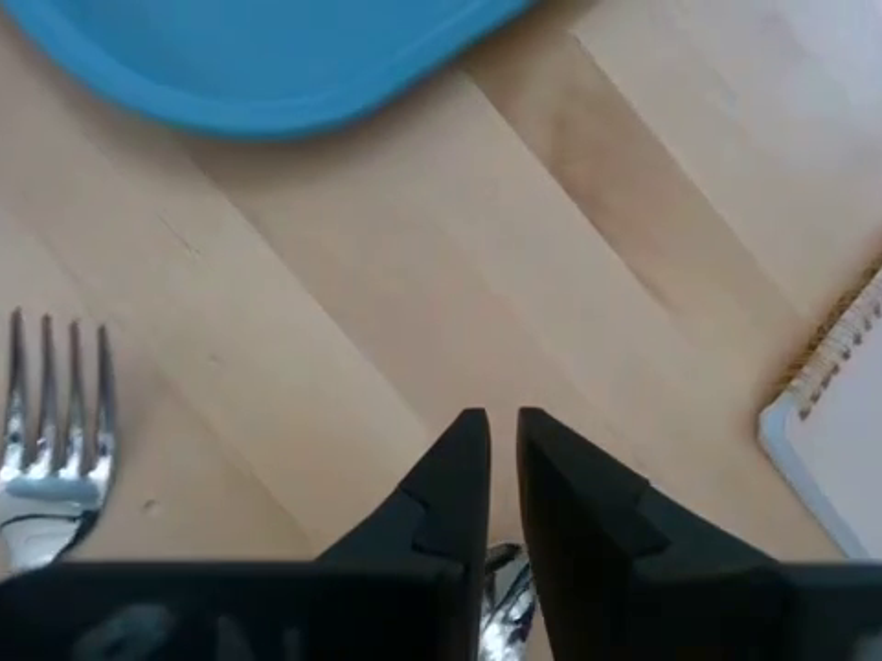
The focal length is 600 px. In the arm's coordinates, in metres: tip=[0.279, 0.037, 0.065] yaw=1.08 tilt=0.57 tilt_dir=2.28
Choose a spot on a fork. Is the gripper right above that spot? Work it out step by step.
Fork: pixel (52, 458)
Spot straight below the gripper: (434, 433)
Gap right in the picture: about -0.103 m
Gap up in the picture: about -0.006 m
Picture right, in the arm's axes = (cos(yaw), sin(yaw)) = (cos(1.08), sin(1.08)) = (0.471, 0.882)
Picture up, in the arm's axes = (-sin(yaw), cos(yaw)) = (-0.882, 0.471)
Move = gap right * picture right + gap up * picture up = -0.103 * (0.471, 0.882) + (-0.006) * (-0.882, 0.471) = (-0.043, -0.094) m
Goal = tip + move = (0.279, 0.037) + (-0.043, -0.094) = (0.236, -0.057) m
Length of the move = sqrt((-0.043)^2 + (-0.094)^2) = 0.103 m
Lined up (within 0.02 m)? 0.103 >= 0.02, so no
